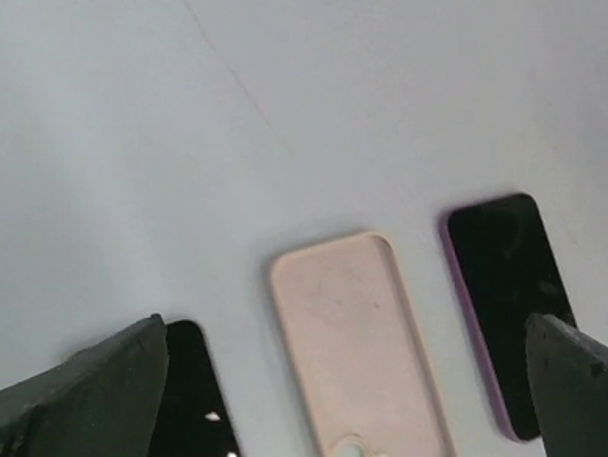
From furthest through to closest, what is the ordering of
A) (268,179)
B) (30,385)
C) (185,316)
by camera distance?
(268,179) → (185,316) → (30,385)

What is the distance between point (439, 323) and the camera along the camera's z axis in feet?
1.169

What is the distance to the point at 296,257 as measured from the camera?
0.343 metres

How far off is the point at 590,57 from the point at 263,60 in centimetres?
23.8

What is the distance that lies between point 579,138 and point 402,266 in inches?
6.51

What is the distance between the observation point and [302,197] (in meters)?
0.351

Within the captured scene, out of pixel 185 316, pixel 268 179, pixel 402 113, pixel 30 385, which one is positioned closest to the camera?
pixel 30 385

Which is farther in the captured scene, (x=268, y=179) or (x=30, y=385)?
(x=268, y=179)

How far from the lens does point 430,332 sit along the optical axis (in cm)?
35.4

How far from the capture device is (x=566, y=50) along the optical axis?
1.389ft

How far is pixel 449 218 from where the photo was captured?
0.366 meters

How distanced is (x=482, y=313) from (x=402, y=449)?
0.304 feet

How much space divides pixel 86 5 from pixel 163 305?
16.8 centimetres

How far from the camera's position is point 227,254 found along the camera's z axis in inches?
13.14

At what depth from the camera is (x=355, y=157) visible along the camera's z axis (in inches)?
14.37

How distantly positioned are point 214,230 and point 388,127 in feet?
0.408

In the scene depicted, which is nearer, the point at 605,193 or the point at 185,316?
the point at 185,316

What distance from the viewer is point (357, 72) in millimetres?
378

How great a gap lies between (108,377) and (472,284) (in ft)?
0.917

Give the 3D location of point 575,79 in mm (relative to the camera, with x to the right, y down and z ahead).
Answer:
(192, -105, 420)

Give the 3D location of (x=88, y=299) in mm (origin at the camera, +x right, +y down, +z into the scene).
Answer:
(-107, 36, 312)

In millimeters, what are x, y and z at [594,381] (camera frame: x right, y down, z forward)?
(51, 27, 102)

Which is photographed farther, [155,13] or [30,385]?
[155,13]
